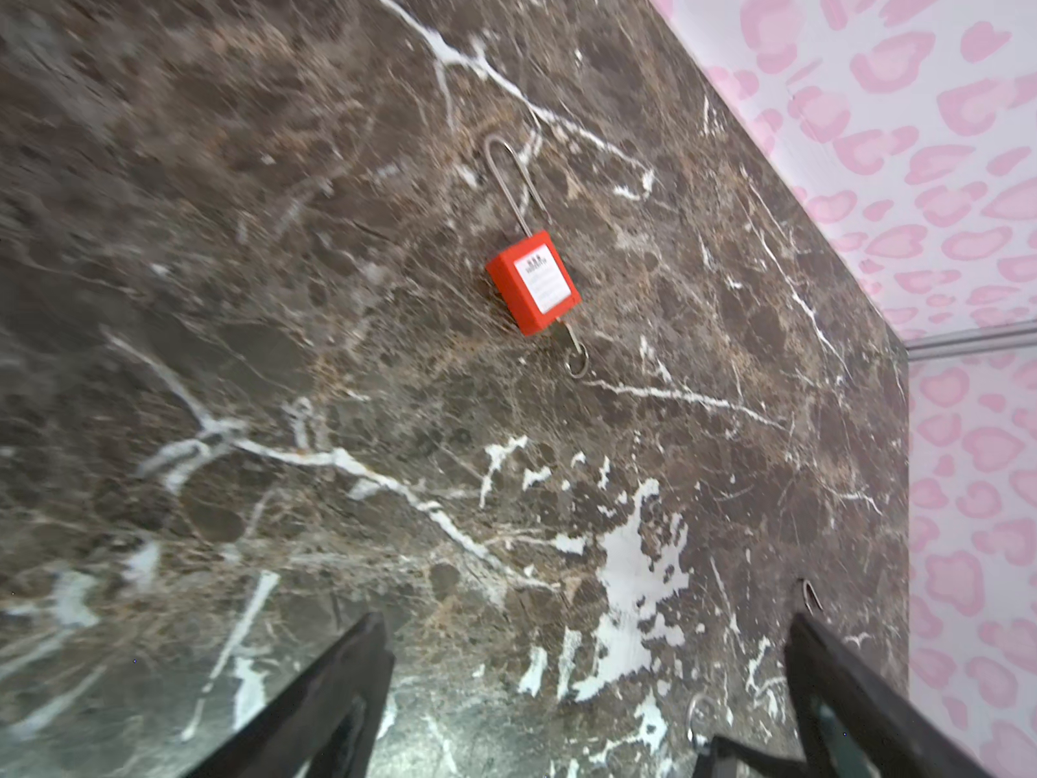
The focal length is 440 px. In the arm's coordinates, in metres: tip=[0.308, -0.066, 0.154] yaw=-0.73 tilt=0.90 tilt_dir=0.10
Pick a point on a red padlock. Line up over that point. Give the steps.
Red padlock: at (533, 282)
Spot straight below the gripper: (375, 545)
Error right in the picture ≈ 0.069 m
Error up in the picture ≈ 0.130 m
Picture right, in the arm's axes = (cos(yaw), sin(yaw)) = (cos(-0.73), sin(-0.73)) = (0.745, -0.667)
Picture up, in the arm's axes = (-sin(yaw), cos(yaw)) = (0.667, 0.745)
Move = error right · picture right + error up · picture up = 0.069 · (0.745, -0.667) + 0.130 · (0.667, 0.745) = (0.138, 0.051) m
Goal = tip + move = (0.308, -0.066) + (0.138, 0.051) = (0.446, -0.015) m
Length of the move = √(0.138² + 0.051²) = 0.147 m
Already lined up (within 0.02 m)? 0.147 ≥ 0.02, so no
